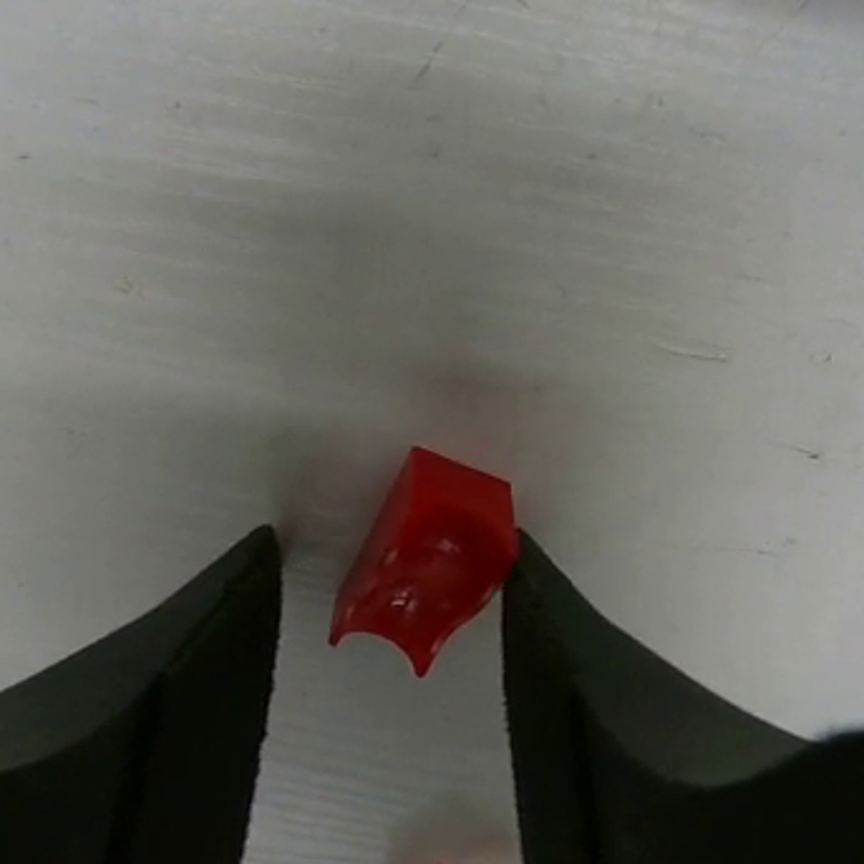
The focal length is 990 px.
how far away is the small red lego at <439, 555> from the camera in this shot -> About 0.136 meters
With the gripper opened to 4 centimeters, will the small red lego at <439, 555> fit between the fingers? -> Yes
